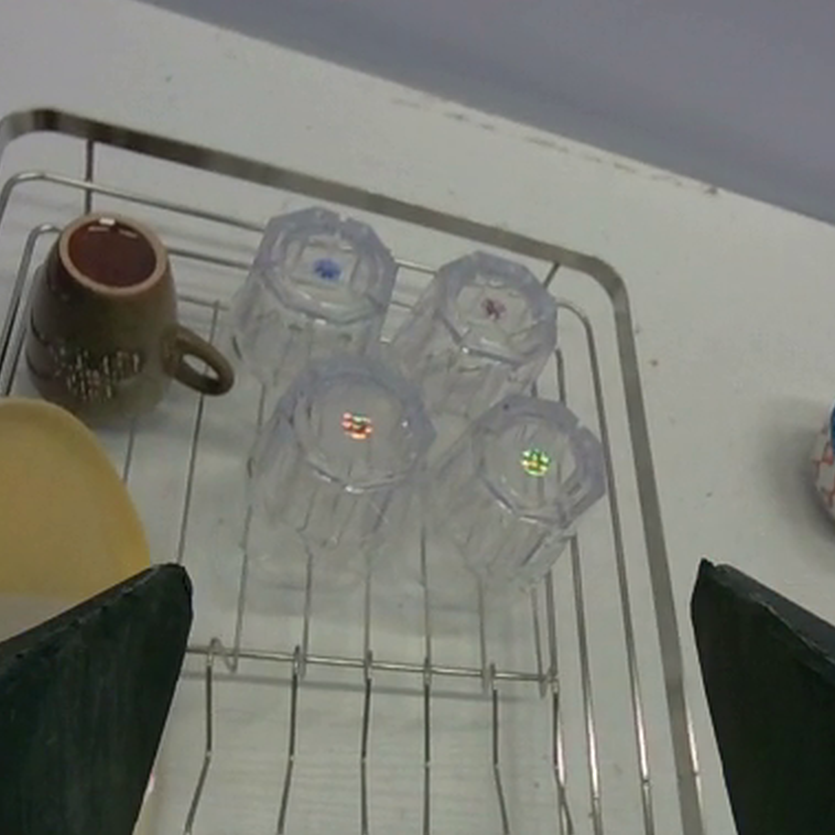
Input: The dish rack near x=633, y=457 left or right of gripper?
1. right
2. left
Output: 1.
Input: From the camera's view, compared with the dish rack near x=633, y=457, is the brown mug near x=109, y=318 right or left?
1. right
2. left
Output: 2.
Input: To end up at the brown mug near x=109, y=318, does the dish rack near x=633, y=457 have to move farther from the camera or closer to it?
1. closer
2. farther
Output: 1.
